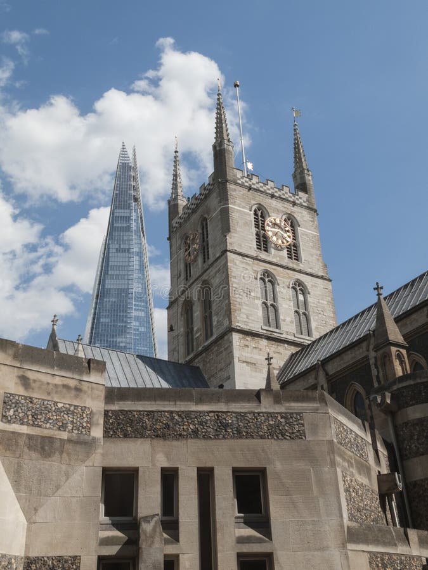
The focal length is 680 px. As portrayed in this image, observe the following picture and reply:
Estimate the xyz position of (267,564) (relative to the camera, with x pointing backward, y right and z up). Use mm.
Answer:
(-14859, 1166, -6127)

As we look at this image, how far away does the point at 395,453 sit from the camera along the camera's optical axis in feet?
69.2

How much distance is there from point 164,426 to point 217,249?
30594 millimetres

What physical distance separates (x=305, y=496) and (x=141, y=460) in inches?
150

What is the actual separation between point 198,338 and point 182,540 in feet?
100

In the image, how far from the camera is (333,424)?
53.9 ft

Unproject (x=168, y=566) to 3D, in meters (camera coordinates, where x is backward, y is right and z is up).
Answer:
(-14.48, -0.96, -6.01)

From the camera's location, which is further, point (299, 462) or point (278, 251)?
point (278, 251)

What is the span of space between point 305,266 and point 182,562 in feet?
114

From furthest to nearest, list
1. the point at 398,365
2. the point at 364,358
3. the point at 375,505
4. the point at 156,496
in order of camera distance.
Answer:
the point at 364,358 > the point at 398,365 > the point at 375,505 > the point at 156,496

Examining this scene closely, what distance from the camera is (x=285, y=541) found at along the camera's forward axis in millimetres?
14852

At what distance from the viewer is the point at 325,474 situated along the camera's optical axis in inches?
618

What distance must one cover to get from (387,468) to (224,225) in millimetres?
27380

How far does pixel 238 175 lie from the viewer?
158 ft

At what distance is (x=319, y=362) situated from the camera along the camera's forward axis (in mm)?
35125

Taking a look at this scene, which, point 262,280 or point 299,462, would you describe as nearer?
point 299,462

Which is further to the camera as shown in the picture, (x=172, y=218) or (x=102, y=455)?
(x=172, y=218)

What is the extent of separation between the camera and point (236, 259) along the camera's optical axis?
44.2m

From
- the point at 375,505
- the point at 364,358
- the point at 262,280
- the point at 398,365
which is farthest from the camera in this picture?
the point at 262,280

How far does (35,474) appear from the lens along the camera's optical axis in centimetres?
1392

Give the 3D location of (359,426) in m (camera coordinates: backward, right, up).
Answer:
(-18.39, 3.93, -3.84)

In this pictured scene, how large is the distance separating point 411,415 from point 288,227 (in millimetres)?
28377

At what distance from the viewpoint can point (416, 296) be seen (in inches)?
1286
